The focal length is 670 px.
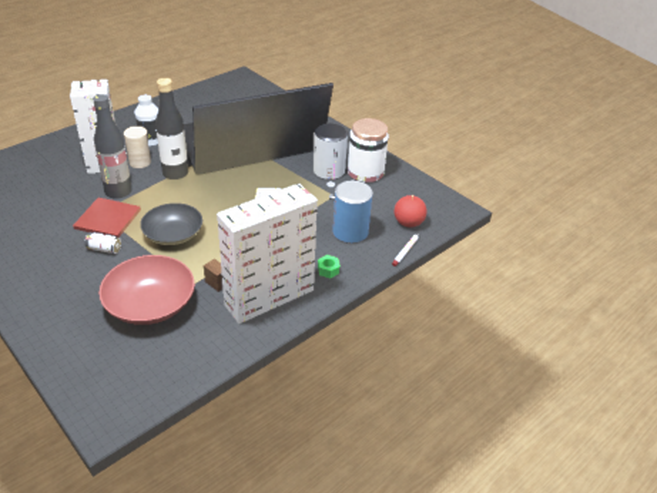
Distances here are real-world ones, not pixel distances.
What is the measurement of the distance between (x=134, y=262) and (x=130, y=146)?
376mm

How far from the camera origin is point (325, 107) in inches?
59.95

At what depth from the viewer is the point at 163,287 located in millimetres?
1251

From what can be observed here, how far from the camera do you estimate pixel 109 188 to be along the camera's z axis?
144.0cm

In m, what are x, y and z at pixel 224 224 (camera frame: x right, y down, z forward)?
(-0.168, -0.036, 1.078)

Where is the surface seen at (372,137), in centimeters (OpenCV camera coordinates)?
(9.6, -23.7, 145.8)

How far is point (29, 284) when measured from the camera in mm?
1247

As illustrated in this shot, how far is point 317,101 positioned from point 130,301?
609 mm

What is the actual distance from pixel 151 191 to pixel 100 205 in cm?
11.8

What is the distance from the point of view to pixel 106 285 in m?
1.204

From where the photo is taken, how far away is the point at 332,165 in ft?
4.964

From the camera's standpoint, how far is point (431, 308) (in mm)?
2379

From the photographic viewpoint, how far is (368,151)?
1478 mm

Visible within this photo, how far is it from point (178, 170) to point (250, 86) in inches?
18.64

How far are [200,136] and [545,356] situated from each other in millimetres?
1402

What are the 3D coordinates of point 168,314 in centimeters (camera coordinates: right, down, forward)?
(-27.4, 11.6, 114.7)

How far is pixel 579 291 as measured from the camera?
2.479 metres
